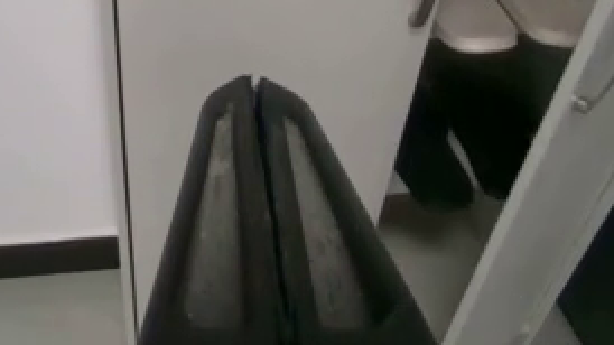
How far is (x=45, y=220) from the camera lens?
1065 mm

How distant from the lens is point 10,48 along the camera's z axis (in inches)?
33.09

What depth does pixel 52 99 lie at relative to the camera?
91.2 centimetres

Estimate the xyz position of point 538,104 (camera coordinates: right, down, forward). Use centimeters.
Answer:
(27.7, -8.5, 94.6)

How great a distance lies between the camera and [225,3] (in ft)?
1.73

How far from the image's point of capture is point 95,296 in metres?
1.11

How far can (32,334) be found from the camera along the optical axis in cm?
105.7

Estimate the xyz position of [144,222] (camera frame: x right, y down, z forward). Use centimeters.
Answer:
(-15.1, 4.7, 66.9)

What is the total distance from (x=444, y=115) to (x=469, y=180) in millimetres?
114

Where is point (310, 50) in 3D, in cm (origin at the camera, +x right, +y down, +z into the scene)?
(0.1, -9.7, 58.7)

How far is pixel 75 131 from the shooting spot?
3.143ft

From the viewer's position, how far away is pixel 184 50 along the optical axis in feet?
1.79

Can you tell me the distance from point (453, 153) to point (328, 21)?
0.39 m

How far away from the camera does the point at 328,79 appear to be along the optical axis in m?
0.61
